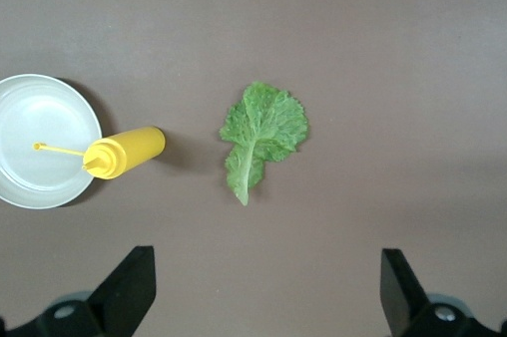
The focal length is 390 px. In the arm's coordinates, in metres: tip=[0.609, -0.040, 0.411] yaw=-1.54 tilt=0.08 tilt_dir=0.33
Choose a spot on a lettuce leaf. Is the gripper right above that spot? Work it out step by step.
Lettuce leaf: pixel (266, 125)
Where the gripper would land: (293, 146)
Error right in the image ~ -0.037 m
Error up in the image ~ 0.032 m
Image right, in the arm's axes = (cos(yaw), sin(yaw)) = (cos(-1.54), sin(-1.54)) = (0.031, -1.000)
Image up, in the arm's axes = (-sin(yaw), cos(yaw)) = (1.000, 0.031)
Move = error right * image right + error up * image up = -0.037 * (0.031, -1.000) + 0.032 * (1.000, 0.031) = (0.031, 0.038) m
New position = tip + move = (0.609, -0.040) + (0.031, 0.038) = (0.640, -0.002) m
Length of the move = sqrt(0.031**2 + 0.038**2) = 0.049 m
Lined up (within 0.02 m)? 0.049 >= 0.02, so no
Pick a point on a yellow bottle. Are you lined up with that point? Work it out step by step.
Yellow bottle: pixel (111, 156)
Where the gripper would land: (293, 146)
Error right in the image ~ -0.199 m
Error up in the image ~ 0.008 m (as if seen from straight overhead; perspective puts the point's pixel below the landing spot)
Image right, in the arm's axes = (cos(yaw), sin(yaw)) = (cos(-1.54), sin(-1.54)) = (0.031, -1.000)
Image up, in the arm's axes = (-sin(yaw), cos(yaw)) = (1.000, 0.031)
Move = error right * image right + error up * image up = -0.199 * (0.031, -1.000) + 0.008 * (1.000, 0.031) = (0.002, 0.199) m
New position = tip + move = (0.609, -0.040) + (0.002, 0.199) = (0.611, 0.159) m
Length of the move = sqrt(0.002**2 + 0.199**2) = 0.199 m
Lined up (within 0.02 m)? 0.199 >= 0.02, so no
